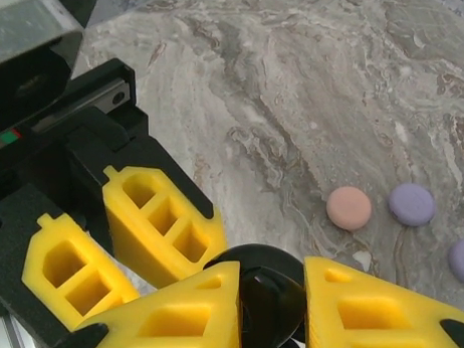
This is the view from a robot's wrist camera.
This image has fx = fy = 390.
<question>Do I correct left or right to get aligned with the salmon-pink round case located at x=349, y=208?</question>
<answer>Right</answer>
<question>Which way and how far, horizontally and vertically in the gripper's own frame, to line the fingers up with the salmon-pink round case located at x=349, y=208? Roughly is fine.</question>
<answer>Right 9 centimetres, down 19 centimetres</answer>
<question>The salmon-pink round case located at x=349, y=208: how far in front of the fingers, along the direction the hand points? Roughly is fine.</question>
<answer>~28 centimetres</answer>
